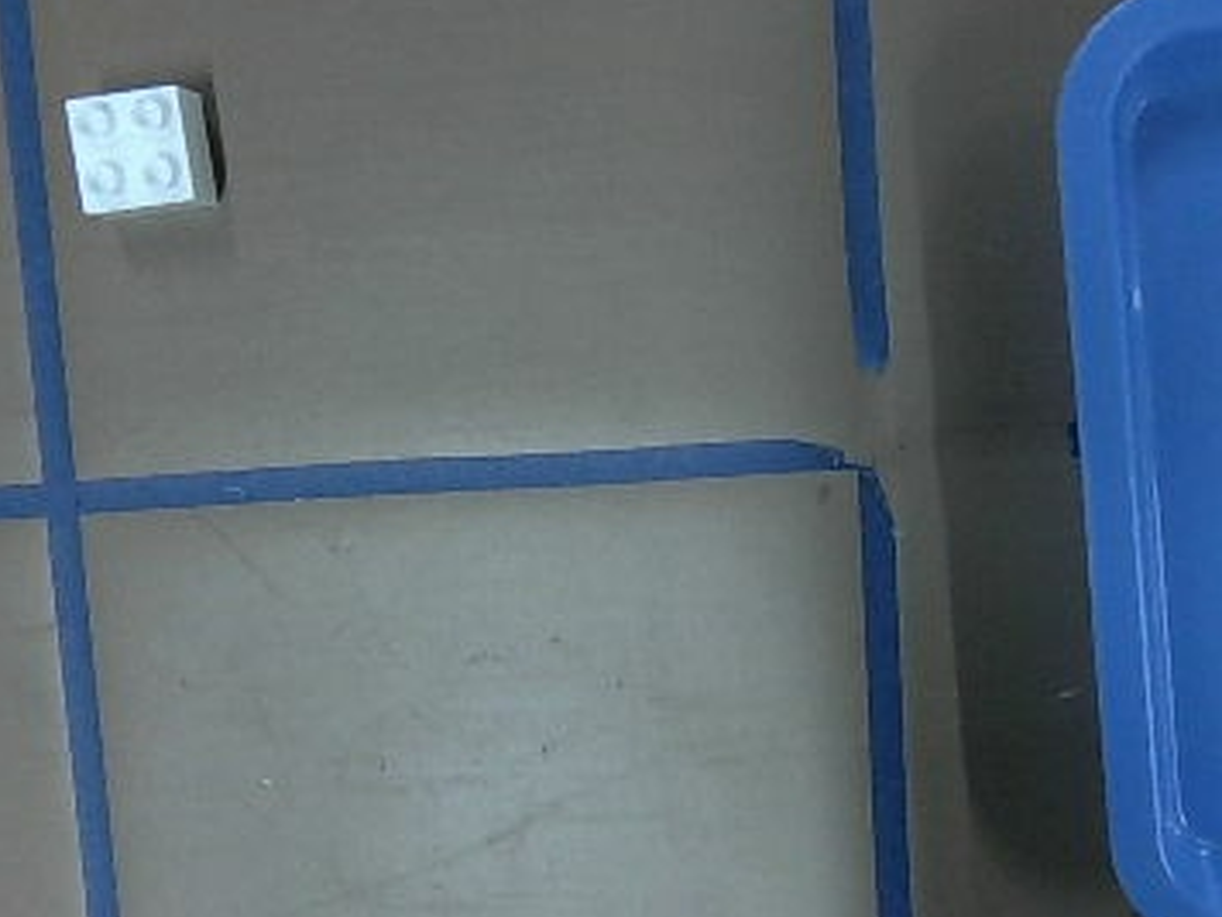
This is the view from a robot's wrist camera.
> If you faced the camera, which of your ears, right or left, would be nearer to the block at [142, 135]?
Right.
> To get the block at [142, 135] out of the picture by the longest sideways route, do I slide it left or right?
Right.
